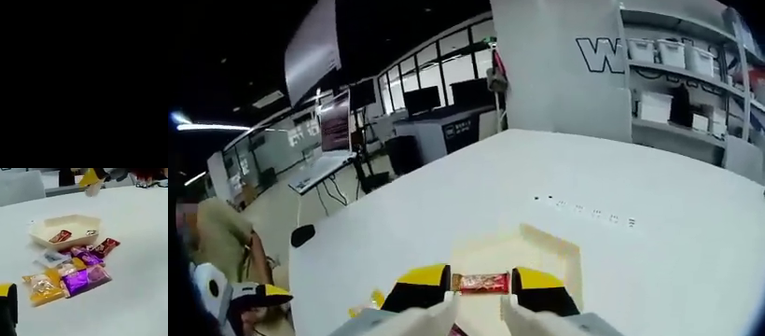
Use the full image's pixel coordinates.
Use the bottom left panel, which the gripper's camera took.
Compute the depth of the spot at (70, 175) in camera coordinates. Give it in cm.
243.4 cm.
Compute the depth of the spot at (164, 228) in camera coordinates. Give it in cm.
42.7 cm.
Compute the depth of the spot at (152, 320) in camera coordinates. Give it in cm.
17.7 cm.
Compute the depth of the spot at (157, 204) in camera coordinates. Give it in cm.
69.7 cm.
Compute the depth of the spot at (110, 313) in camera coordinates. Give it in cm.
20.1 cm.
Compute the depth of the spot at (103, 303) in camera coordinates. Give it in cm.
22.0 cm.
